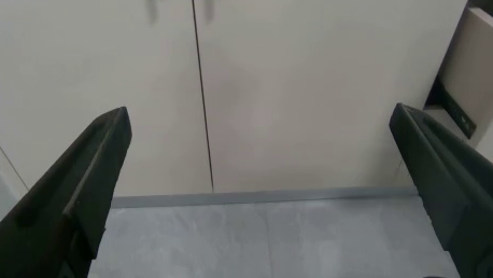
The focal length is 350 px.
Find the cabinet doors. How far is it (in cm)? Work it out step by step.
Position in the image: (215, 43)
Edge pixels: (200, 63), (440, 63)
Span in the image = 440 - 200 = 240 px
Physical span ≈ 38.7 cm
Depth = focal length × physical span / span in the image = 350 × 38.7 / 240 = 56.4 cm
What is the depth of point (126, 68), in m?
0.541
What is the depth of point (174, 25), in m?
0.498
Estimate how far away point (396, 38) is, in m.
0.528
